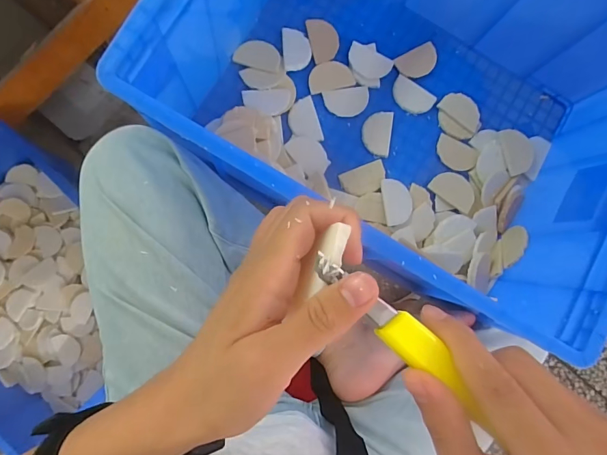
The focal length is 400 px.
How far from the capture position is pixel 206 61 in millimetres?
522

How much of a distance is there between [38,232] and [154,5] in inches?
26.29

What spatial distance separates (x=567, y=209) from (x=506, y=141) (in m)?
0.143

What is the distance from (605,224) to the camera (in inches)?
16.89

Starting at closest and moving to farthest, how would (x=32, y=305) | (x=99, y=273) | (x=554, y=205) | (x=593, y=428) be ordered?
(x=593, y=428) → (x=99, y=273) → (x=554, y=205) → (x=32, y=305)

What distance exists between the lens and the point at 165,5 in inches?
14.56

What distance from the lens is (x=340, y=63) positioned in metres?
0.594

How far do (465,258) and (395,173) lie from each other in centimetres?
15.5

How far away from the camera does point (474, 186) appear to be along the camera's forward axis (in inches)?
23.02

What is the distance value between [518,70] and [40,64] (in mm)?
871

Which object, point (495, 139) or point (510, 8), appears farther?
point (495, 139)

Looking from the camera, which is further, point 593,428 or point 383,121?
point 383,121

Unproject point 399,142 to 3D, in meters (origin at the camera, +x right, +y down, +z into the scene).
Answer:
(0.143, -0.127, 0.593)

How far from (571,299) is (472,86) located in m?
0.355

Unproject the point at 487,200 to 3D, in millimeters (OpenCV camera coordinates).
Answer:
(265, -39, 574)

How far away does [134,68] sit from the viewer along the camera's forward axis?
37.4 centimetres

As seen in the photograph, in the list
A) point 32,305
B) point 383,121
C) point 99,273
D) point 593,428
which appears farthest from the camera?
point 32,305

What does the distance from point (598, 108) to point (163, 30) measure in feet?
1.872

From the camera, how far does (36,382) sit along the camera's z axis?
2.688ft

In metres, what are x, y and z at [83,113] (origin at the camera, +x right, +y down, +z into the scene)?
(-0.560, -0.289, 1.014)

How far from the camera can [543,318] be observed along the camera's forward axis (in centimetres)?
44.4

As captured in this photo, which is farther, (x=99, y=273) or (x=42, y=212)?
(x=42, y=212)

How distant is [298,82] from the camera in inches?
23.15
